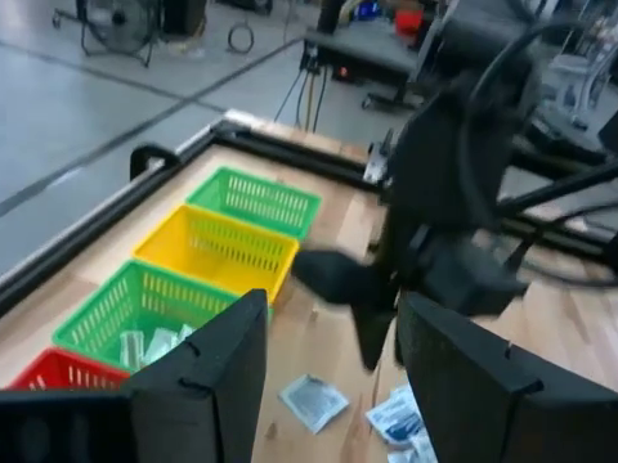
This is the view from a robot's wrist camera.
If the image centre were the origin and the x-axis pointed right, would the yellow bin near <205, 245>'s x value be positive or negative?
A) negative B) positive
-> A
If I add a logo on one half, which half makes it overlap the part of the yellow bin near <205, 245>, left or right?
A) right B) left
-> B
